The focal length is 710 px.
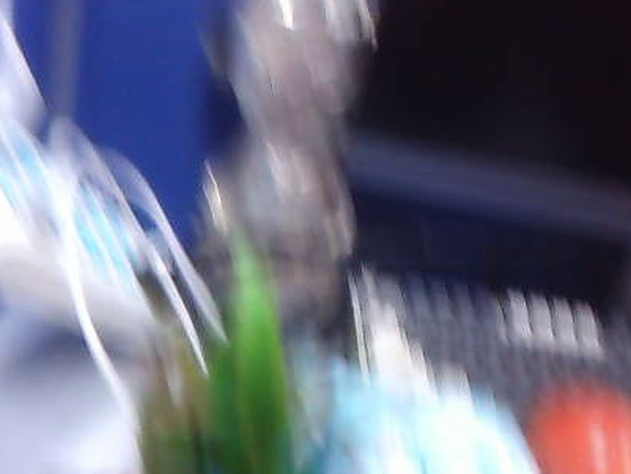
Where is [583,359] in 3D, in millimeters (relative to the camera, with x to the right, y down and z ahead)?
(206, 95, 575)

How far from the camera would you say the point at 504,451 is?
0.45 m

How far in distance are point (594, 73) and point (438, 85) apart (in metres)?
0.09

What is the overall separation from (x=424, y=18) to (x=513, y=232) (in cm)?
24.8

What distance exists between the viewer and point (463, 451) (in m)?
0.43

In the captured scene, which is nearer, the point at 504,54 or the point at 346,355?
the point at 504,54

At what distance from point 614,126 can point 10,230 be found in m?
0.36

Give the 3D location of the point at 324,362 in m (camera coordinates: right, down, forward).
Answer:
(0.007, 0.092, 0.522)

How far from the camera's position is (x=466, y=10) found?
428 millimetres

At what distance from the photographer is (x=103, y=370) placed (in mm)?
476

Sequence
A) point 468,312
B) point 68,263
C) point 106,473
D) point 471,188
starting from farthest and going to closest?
point 468,312
point 471,188
point 106,473
point 68,263

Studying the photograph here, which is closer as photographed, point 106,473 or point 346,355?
point 106,473

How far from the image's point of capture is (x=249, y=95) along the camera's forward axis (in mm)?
511

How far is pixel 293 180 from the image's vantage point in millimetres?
510

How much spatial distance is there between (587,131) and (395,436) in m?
0.22

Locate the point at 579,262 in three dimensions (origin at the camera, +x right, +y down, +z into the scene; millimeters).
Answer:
(225, 22, 633)

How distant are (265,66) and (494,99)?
0.15 metres

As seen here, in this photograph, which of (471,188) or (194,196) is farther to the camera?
(194,196)

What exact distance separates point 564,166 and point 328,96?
0.520 ft

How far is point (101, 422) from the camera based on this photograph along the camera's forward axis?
1.418ft

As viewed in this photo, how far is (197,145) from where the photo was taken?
1.966 feet

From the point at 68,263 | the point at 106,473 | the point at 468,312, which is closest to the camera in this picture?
the point at 68,263

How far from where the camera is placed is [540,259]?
2.072 feet
